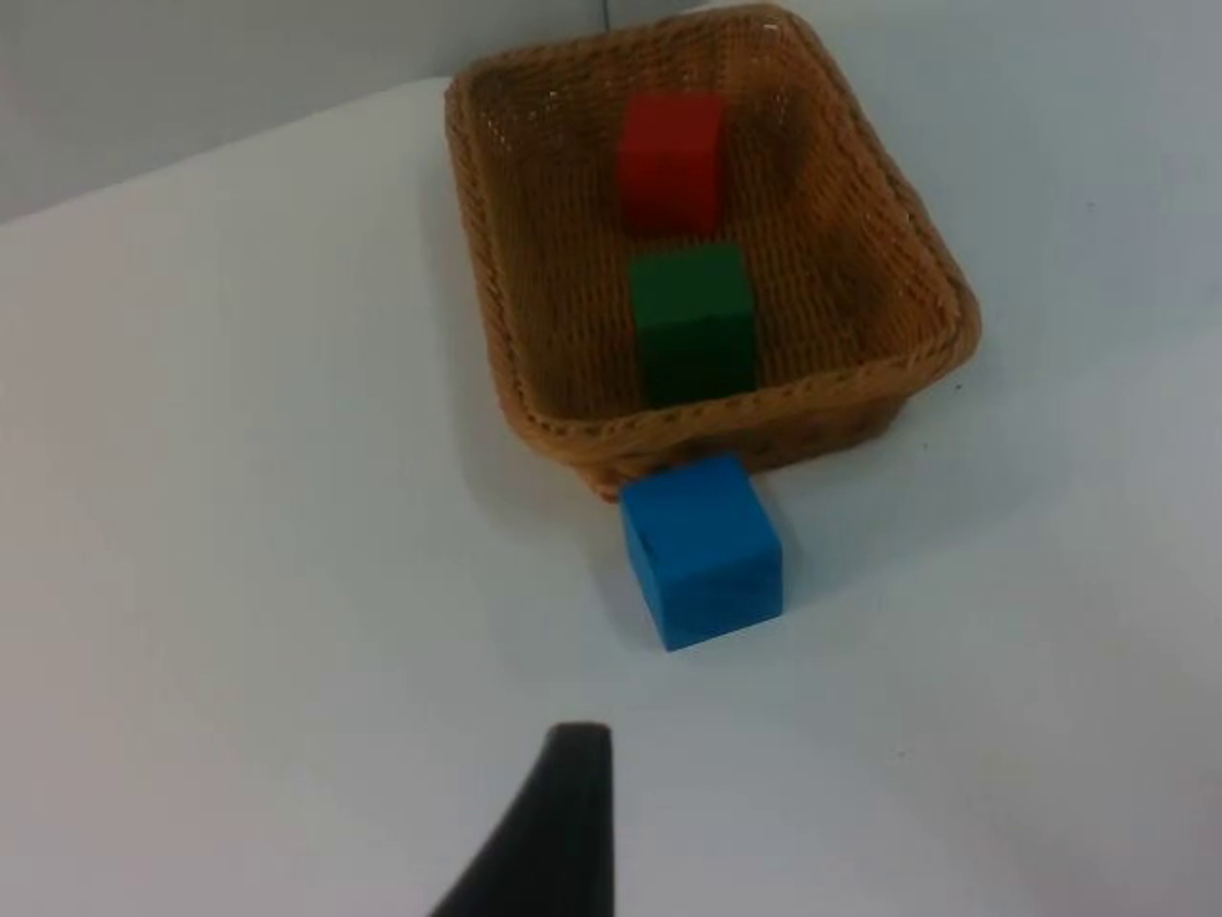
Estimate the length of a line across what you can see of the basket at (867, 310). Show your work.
Actual size: about 19.6 cm
Edge pixels: (479, 293), (919, 202)
Size in the image = sqrt((919 - 479)^2 + (293 - 202)^2) = 449 px
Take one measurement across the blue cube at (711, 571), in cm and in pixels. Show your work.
Actual size: about 6.6 cm
Edge pixels: (677, 468), (731, 629)
Size in the image = sqrt((731 - 677)^2 + (629 - 468)^2) = 170 px
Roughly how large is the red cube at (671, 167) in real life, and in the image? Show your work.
Actual size: about 6.7 cm
Edge pixels: (671, 94), (671, 232)
Size in the image = 232 - 94 = 138 px
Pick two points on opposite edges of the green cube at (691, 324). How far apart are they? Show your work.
Actual size: about 4.9 cm
Edge pixels: (636, 333), (753, 314)
Size in the image = sqrt((753 - 636)^2 + (333 - 314)^2) = 119 px
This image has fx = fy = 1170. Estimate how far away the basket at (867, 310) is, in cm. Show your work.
Depth = focal length * actual size / size in the image = 1170 * 19.6 / 449 = 51.1 cm
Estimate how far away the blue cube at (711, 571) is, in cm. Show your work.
Depth = focal length * actual size / size in the image = 1170 * 6.6 / 170 = 45.4 cm
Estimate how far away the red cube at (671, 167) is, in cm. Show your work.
Depth = focal length * actual size / size in the image = 1170 * 6.7 / 138 = 56.8 cm
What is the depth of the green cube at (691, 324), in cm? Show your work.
Depth = focal length * actual size / size in the image = 1170 * 4.9 / 119 = 48.2 cm
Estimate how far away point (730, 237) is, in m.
0.60
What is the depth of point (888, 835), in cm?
40.4
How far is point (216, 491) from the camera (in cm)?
53.7
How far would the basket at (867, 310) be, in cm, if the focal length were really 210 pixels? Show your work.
Depth = focal length * actual size / size in the image = 210 * 19.6 / 449 = 9.2 cm
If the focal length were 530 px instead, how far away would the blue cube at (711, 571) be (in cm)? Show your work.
Depth = focal length * actual size / size in the image = 530 * 6.6 / 170 = 20.6 cm
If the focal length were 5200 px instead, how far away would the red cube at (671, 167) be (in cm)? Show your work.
Depth = focal length * actual size / size in the image = 5200 * 6.7 / 138 = 252.5 cm
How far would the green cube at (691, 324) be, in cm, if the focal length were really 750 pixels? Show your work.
Depth = focal length * actual size / size in the image = 750 * 4.9 / 119 = 30.9 cm
